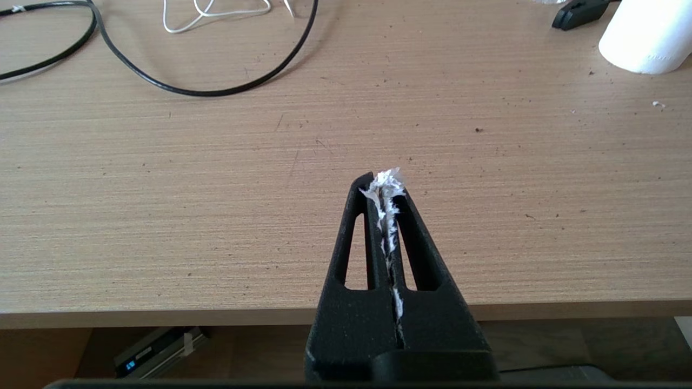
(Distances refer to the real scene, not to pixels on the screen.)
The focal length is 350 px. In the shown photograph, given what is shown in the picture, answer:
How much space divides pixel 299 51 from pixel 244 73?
0.068m

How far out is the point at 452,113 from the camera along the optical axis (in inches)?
13.41

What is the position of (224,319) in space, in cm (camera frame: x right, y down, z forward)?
(-8.5, 8.4, 24.7)

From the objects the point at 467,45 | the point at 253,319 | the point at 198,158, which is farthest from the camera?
the point at 467,45

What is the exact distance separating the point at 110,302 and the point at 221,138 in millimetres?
161

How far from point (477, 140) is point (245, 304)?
0.785 feet

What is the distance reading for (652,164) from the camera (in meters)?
0.298

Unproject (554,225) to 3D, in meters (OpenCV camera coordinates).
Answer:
(0.159, 0.020, 0.268)

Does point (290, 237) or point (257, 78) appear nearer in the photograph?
point (290, 237)

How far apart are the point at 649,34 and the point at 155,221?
478 mm

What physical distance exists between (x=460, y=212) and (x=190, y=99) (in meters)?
0.285

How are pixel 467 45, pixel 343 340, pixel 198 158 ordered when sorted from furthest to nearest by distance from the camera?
pixel 467 45
pixel 198 158
pixel 343 340

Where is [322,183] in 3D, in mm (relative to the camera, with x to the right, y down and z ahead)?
(-20, -13, 297)

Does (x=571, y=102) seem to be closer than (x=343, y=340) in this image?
No

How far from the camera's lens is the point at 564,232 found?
264 millimetres

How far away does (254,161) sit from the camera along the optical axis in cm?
31.2

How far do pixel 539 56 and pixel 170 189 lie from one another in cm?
39.8

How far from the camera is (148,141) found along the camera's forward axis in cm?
32.9

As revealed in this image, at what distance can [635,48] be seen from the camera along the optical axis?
35.0 centimetres

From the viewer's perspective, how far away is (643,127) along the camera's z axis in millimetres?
323

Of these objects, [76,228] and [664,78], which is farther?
[664,78]

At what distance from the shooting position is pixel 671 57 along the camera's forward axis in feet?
1.126

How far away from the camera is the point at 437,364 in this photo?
0.065 metres
